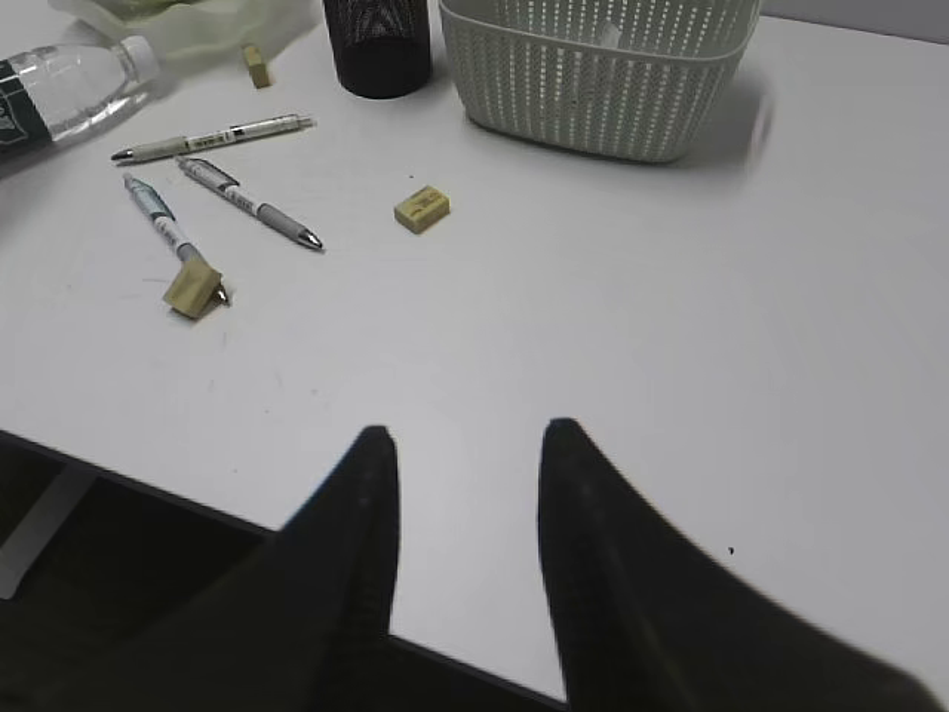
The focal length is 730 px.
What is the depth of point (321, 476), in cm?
36.8
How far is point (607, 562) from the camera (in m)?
0.079
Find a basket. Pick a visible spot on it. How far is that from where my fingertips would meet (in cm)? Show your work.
Where the fingertips would meet: at (470, 482), depth ≈ 12.1 cm
Basket: at (593, 73), depth ≈ 45.5 cm
Forward = object depth − fingertip depth = 45.5 − 12.1 = 33.4 cm
Right of the fingertips ≈ 7.4 cm
Down from the fingertips ≈ -18.5 cm
Total distance = √(forward² + right² + down²) = √(33.4² + 7.4² + (-18.5)²) = 38.9 cm
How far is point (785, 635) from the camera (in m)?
0.065
